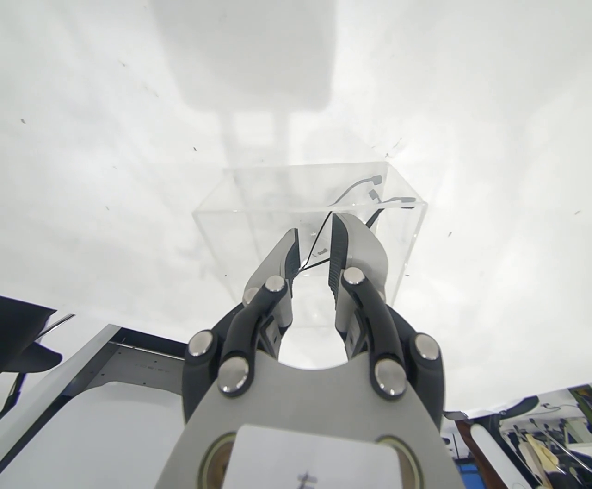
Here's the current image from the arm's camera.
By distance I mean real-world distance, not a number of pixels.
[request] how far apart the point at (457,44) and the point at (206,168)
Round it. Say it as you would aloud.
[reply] Thirteen centimetres
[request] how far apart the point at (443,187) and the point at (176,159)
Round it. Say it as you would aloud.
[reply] Fifteen centimetres
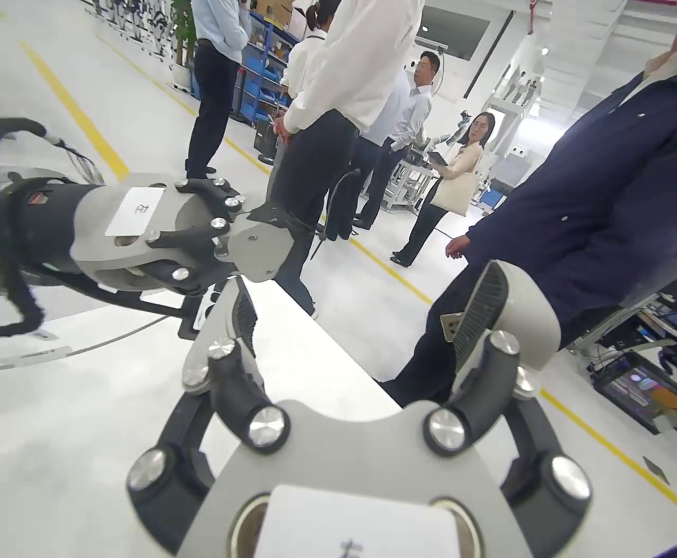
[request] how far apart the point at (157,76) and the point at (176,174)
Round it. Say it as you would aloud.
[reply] Three hundred seventy centimetres
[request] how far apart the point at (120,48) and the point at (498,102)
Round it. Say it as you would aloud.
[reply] Seven hundred three centimetres
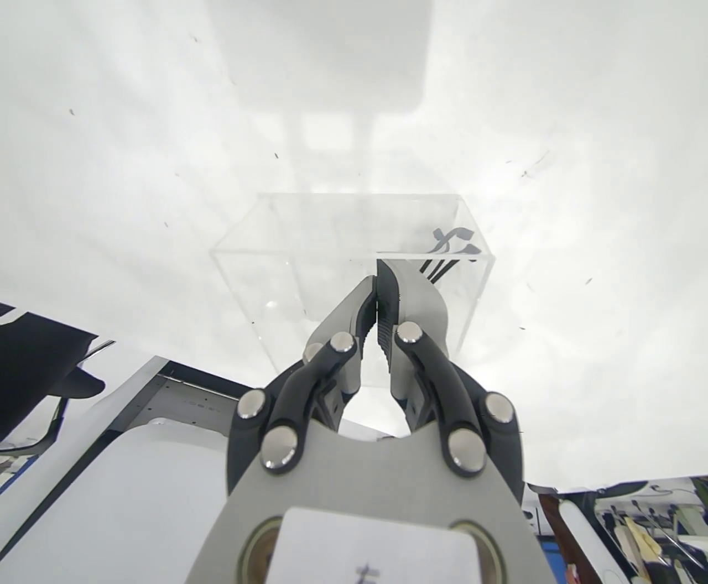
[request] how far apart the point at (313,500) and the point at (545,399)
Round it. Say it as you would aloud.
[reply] Twenty-four centimetres
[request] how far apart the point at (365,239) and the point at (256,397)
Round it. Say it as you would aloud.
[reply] Eight centimetres
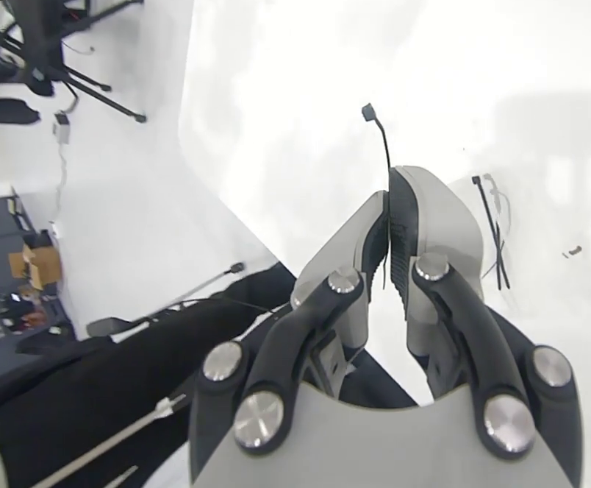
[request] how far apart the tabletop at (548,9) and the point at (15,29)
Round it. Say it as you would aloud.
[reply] Two hundred seventy-seven centimetres
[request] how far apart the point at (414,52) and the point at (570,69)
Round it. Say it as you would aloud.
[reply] Eleven centimetres
